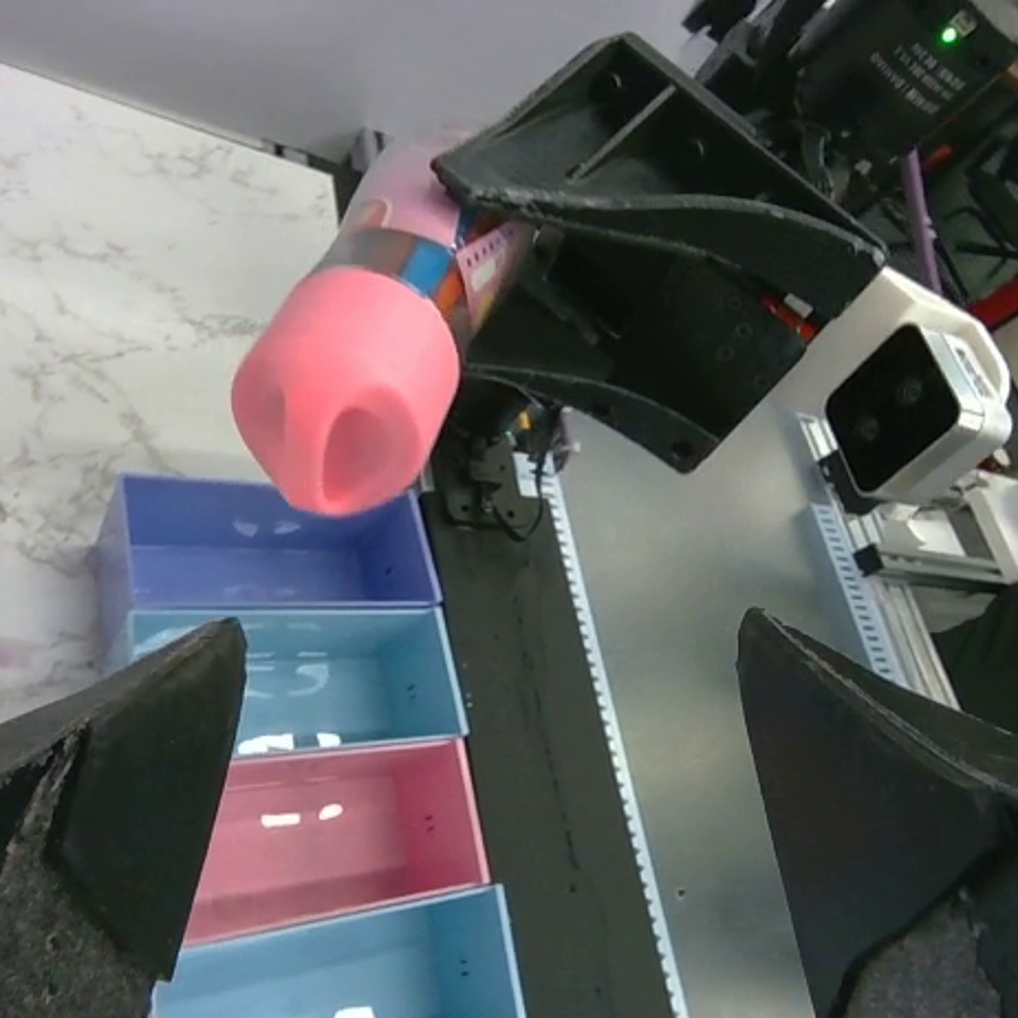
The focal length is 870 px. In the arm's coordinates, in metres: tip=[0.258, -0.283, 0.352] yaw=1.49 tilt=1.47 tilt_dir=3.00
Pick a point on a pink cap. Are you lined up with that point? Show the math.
Pink cap: at (342, 395)
Where the gripper would land if it went straight down: (135, 917)
Gap right in the picture ≈ -0.030 m (as if seen from straight overhead; perspective puts the point's pixel right of the landing spot)
Gap up in the picture ≈ 0.044 m
Picture right, in the arm's axes = (cos(yaw), sin(yaw)) = (cos(1.49), sin(1.49)) = (0.081, 0.997)
Picture up, in the arm's axes = (-sin(yaw), cos(yaw)) = (-0.997, 0.081)
Move = gap right * picture right + gap up * picture up = -0.030 * (0.081, 0.997) + 0.044 * (-0.997, 0.081) = (-0.046, -0.026) m
Target = tip + move = (0.258, -0.283) + (-0.046, -0.026) = (0.212, -0.309) m
Distance to move = sqrt((-0.046)^2 + (-0.026)^2) = 0.053 m
Lined up (within 0.02 m)? 0.053 >= 0.02, so no
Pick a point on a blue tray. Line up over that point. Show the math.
Blue tray: at (417, 979)
Where the gripper would land if it went straight down: (135, 917)
Gap right in the picture ≈ 0.147 m
Gap up in the picture ≈ -0.020 m
Picture right, in the arm's axes = (cos(yaw), sin(yaw)) = (cos(1.49), sin(1.49)) = (0.081, 0.997)
Picture up, in the arm's axes = (-sin(yaw), cos(yaw)) = (-0.997, 0.081)
Move = gap right * picture right + gap up * picture up = 0.147 * (0.081, 0.997) + (-0.020) * (-0.997, 0.081) = (0.032, 0.145) m
Target = tip + move = (0.258, -0.283) + (0.032, 0.145) = (0.290, -0.138) m
Distance to move = sqrt(0.032^2 + 0.145^2) = 0.148 m
Already lined up (within 0.02 m)? 0.148 >= 0.02, so no
